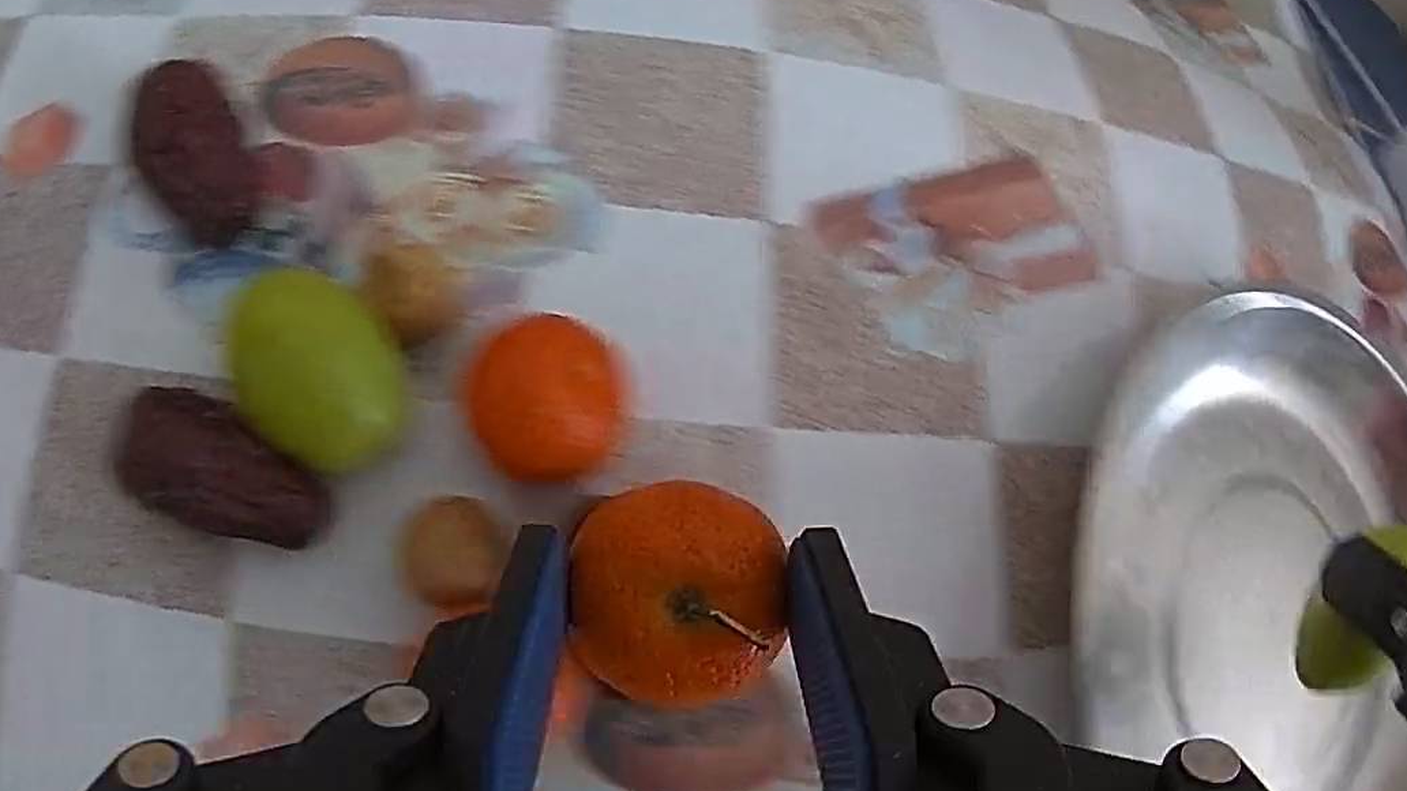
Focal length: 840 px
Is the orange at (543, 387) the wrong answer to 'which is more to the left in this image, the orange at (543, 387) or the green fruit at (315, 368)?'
Yes.
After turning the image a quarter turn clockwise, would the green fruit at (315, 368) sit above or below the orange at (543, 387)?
Above.
